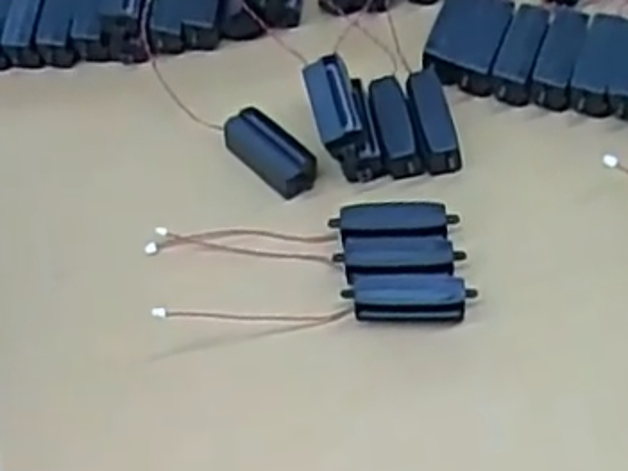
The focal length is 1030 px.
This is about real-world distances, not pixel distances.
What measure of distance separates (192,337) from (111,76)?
0.09 metres

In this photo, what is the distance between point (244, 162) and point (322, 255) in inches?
1.43

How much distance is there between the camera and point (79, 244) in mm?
280

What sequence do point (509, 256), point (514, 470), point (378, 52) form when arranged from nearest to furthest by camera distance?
point (514, 470), point (509, 256), point (378, 52)

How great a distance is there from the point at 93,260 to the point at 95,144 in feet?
0.12

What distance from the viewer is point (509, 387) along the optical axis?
248mm

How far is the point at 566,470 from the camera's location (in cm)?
23.9

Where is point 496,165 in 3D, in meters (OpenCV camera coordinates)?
(0.049, -0.019, 0.280)

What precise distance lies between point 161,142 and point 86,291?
0.157 feet

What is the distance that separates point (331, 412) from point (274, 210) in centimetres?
6.0

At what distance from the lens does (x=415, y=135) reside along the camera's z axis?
0.898 feet

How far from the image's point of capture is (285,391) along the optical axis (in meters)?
0.25

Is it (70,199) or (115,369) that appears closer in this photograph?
(115,369)

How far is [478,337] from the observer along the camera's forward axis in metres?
0.25

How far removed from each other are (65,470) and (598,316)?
0.14 meters

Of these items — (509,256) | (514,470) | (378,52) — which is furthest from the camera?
(378,52)

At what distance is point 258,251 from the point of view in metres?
0.27

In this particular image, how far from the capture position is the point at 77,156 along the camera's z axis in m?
0.29

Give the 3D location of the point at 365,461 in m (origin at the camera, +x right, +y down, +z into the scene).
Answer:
(0.012, 0.053, 0.243)

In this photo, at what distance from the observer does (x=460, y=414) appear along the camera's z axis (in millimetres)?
246

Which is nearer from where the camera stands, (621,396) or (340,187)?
(621,396)

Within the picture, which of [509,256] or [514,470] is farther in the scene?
[509,256]

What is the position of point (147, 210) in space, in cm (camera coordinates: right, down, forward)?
(-4.6, -0.7, 28.1)
